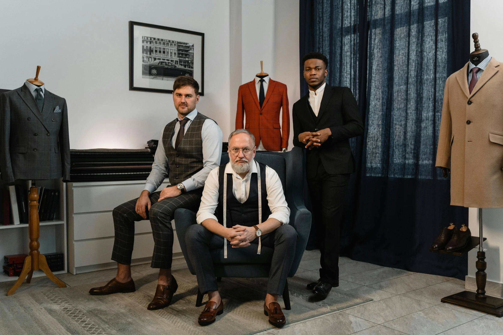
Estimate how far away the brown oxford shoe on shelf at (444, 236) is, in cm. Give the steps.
Endpoints: (452, 222), (434, 249)
Actual size ≈ 19.9 cm
Apparent size = √((452 − 434)² + (249 − 222)²) = 32 px
Focal length ≈ 440 px
Depth = focal length × actual size / apparent size = 440 × 19.9 / 32 = 273.6 cm
